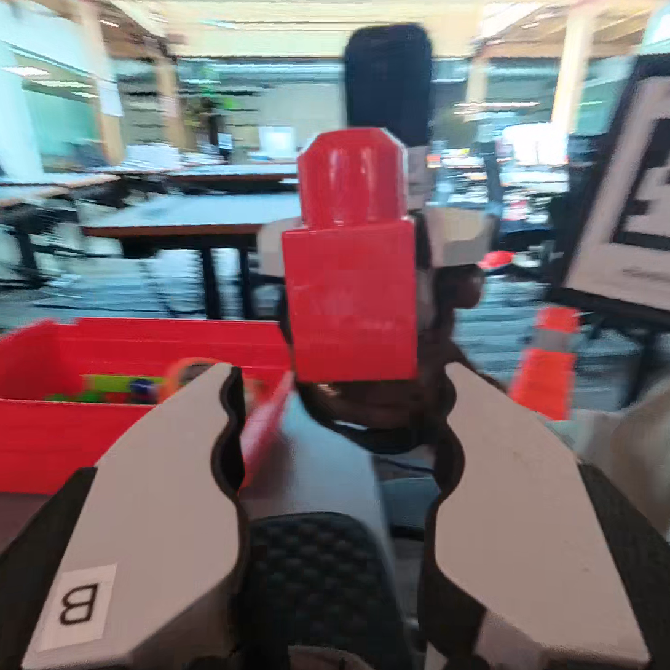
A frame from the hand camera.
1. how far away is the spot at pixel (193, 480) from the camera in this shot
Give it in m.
0.085 m
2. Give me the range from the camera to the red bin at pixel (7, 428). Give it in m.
0.394 m
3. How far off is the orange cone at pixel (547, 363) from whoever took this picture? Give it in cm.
144.7 cm
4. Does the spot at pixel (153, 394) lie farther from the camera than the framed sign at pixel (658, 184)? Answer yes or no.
no
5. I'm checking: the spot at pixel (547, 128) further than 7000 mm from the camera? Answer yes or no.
no
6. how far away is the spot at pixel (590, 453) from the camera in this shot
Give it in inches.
14.2 in
